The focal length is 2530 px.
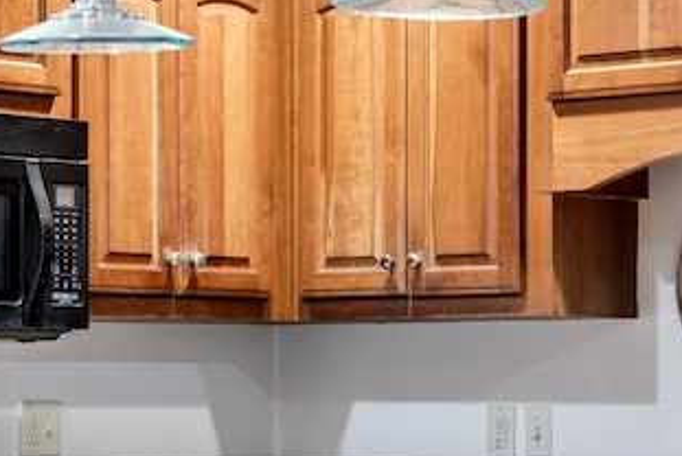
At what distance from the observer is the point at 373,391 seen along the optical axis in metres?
5.98

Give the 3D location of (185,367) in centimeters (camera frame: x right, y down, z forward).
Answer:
(-37, 33, 595)

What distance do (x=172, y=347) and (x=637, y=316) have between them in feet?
3.70

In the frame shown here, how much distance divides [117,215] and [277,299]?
0.49 metres

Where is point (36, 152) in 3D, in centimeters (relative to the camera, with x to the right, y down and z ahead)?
(-61, -15, 504)

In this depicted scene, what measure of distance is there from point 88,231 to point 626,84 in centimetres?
114

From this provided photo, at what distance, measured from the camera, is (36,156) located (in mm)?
5041

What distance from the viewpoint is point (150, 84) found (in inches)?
215

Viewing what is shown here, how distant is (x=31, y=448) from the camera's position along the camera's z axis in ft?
18.3

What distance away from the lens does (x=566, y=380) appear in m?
5.63

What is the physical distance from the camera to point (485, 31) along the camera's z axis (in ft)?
17.6

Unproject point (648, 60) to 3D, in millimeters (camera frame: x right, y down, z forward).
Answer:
(609, -333, 5028)

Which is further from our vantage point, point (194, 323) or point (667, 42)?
point (194, 323)

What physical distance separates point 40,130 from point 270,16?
854mm

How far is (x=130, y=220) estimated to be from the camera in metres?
5.40

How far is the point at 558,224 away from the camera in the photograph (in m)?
5.28

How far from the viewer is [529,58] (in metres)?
5.25

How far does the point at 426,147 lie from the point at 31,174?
0.91m

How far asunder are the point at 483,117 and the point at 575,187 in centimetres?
30
